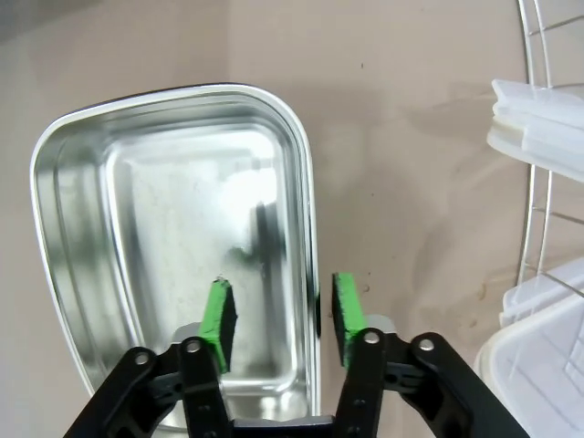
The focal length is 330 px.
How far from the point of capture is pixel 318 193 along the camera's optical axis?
175 mm

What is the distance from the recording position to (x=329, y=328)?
0.641 ft

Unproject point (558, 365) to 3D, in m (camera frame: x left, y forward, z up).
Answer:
(-0.233, 0.204, -0.122)

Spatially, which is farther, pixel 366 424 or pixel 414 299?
pixel 414 299

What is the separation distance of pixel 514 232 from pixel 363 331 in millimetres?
141

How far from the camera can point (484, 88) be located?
159 mm

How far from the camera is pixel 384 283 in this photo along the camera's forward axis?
0.19 meters

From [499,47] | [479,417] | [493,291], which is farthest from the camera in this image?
[493,291]

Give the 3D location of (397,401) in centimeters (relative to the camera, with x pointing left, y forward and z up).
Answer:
(-7.6, 21.0, -12.8)

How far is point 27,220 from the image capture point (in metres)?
0.18

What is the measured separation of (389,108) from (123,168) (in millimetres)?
151

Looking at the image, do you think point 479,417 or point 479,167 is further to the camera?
point 479,167

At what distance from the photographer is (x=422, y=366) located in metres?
0.09

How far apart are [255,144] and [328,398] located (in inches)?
6.79

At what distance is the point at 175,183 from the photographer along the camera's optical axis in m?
0.17

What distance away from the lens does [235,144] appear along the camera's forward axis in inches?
6.65

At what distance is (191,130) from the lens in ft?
0.55

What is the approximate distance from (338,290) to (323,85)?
10.3 centimetres

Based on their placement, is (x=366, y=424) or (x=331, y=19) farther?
(x=331, y=19)

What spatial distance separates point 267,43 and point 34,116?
161mm

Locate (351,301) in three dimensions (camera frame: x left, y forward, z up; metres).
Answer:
(-0.023, 0.126, -0.029)

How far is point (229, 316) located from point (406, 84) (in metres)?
0.15

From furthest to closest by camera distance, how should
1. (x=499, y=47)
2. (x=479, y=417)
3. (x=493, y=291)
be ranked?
(x=493, y=291) > (x=499, y=47) > (x=479, y=417)
